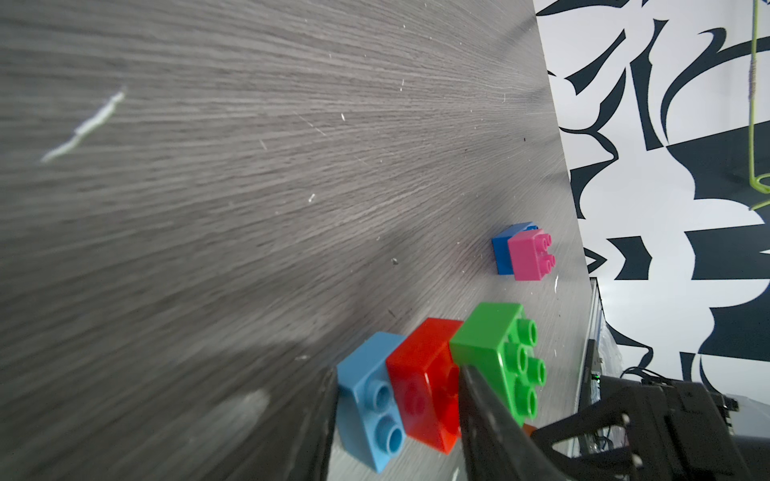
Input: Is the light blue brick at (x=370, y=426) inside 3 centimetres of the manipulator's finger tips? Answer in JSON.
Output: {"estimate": true}
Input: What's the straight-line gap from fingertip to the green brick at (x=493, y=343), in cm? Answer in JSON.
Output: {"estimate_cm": 3.8}
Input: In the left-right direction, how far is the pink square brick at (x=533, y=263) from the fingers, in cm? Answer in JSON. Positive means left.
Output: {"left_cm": -10.8}
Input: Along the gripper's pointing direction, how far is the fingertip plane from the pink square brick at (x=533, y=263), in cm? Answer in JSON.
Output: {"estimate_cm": 11.0}
